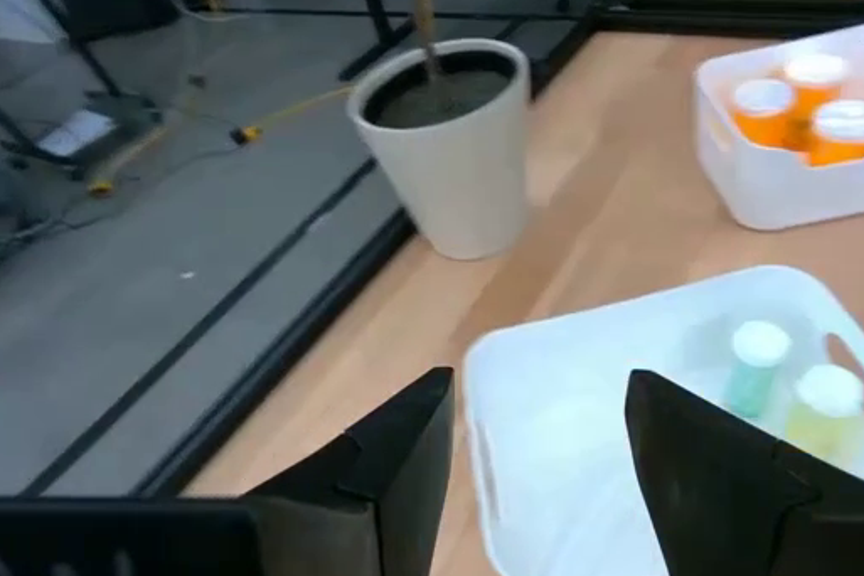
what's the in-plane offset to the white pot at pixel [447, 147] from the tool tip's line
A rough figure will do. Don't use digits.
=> Four centimetres left and three centimetres up
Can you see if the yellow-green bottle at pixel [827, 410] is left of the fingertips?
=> No
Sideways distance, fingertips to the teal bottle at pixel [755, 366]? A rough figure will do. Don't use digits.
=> Thirteen centimetres right
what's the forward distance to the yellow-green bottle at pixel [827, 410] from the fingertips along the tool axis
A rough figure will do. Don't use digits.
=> Thirteen centimetres
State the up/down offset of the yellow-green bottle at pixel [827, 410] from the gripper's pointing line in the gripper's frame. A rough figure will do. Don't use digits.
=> Eight centimetres down
